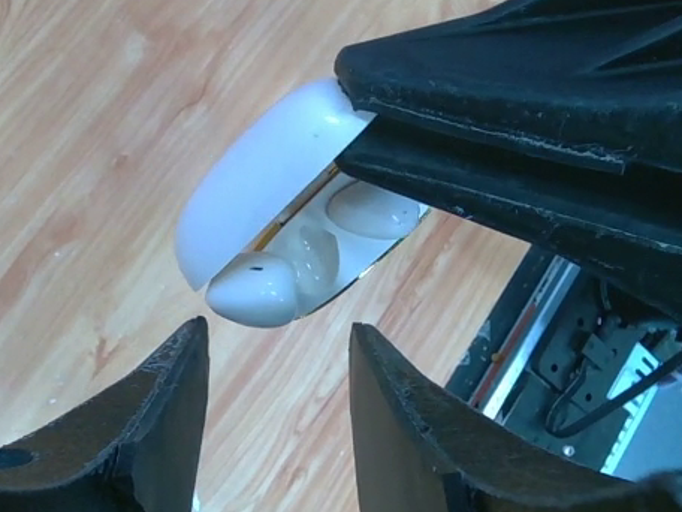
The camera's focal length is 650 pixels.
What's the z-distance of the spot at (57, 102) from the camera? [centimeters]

34.9

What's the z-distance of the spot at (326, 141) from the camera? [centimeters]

11.1

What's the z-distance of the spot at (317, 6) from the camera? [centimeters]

41.3

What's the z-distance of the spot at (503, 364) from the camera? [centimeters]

48.2

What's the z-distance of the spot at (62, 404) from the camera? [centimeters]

35.1

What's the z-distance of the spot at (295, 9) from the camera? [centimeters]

40.7

